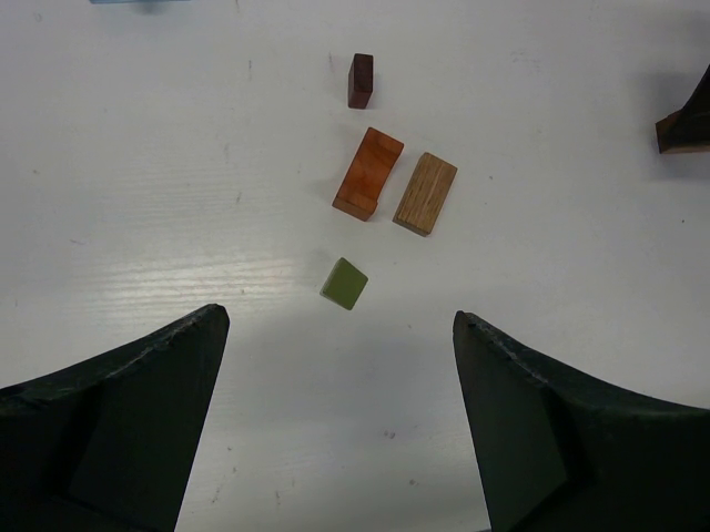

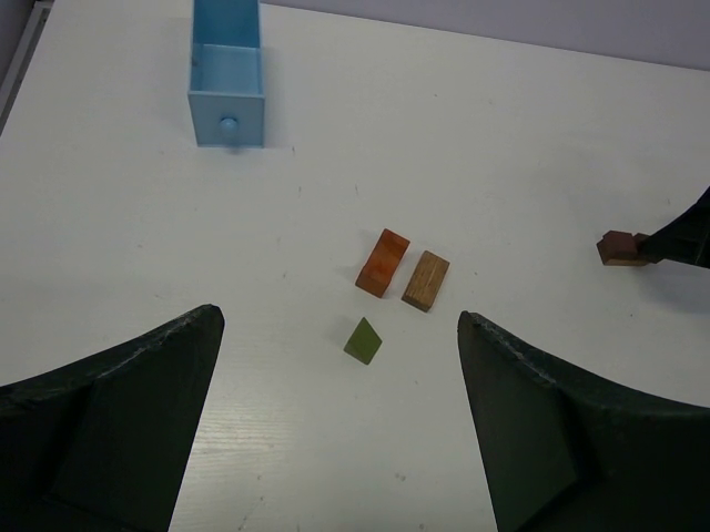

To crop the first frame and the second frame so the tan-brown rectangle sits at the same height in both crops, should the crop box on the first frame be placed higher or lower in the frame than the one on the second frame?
Higher.
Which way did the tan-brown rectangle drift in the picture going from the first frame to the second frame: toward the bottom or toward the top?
Toward the bottom.
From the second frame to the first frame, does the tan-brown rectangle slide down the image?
No.
